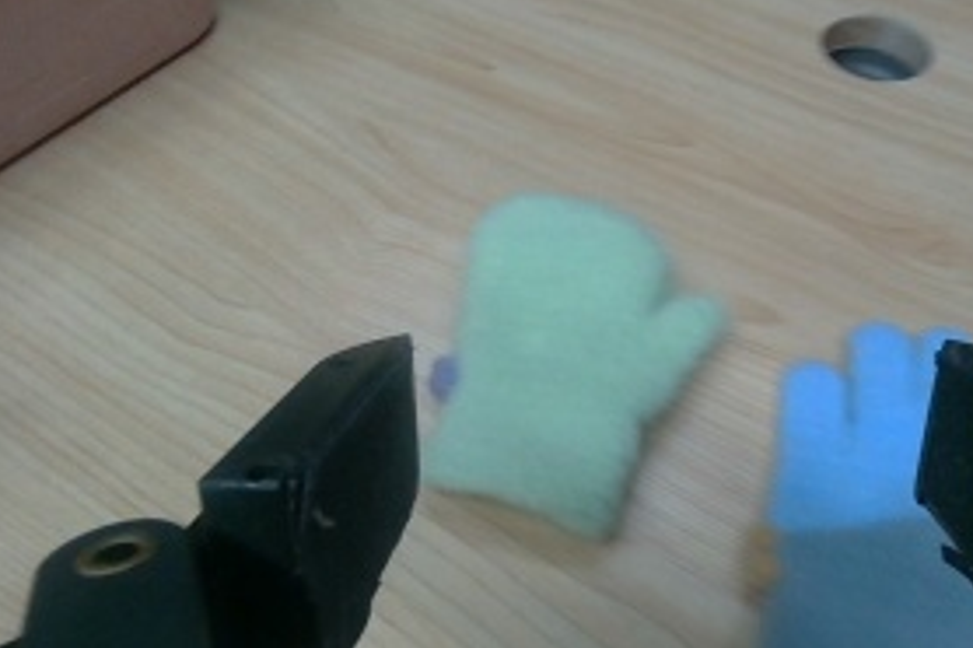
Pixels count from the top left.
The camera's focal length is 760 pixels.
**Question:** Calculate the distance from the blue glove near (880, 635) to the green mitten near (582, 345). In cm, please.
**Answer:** 11.2

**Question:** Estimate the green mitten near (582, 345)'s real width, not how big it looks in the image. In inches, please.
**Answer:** 2.8

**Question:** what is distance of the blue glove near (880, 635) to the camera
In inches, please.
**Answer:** 7.3

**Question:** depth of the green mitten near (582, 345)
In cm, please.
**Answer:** 23.1

